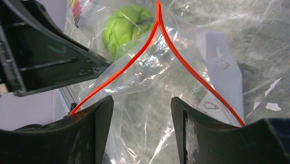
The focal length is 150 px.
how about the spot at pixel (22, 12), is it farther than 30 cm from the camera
No.
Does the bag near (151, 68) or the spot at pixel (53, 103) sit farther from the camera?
The spot at pixel (53, 103).
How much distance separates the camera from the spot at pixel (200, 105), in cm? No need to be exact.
16 cm.
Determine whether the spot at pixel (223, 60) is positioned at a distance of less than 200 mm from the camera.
Yes.
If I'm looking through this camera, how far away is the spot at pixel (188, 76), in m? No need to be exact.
0.17 m.
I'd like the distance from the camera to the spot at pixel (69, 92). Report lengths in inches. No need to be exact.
18 in.
